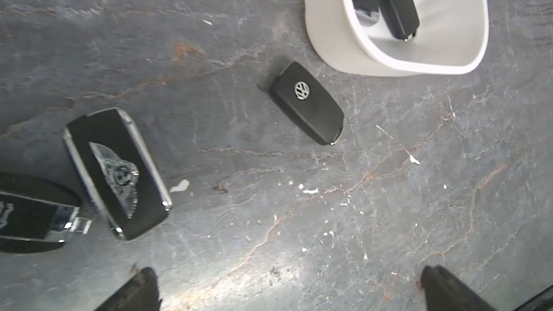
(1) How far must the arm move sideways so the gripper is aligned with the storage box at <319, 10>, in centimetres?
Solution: It comes to 2.1 cm to the right.
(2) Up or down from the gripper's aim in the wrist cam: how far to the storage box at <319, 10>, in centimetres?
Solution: Just 6.3 cm up.
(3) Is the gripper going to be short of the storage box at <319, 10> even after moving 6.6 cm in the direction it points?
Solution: yes
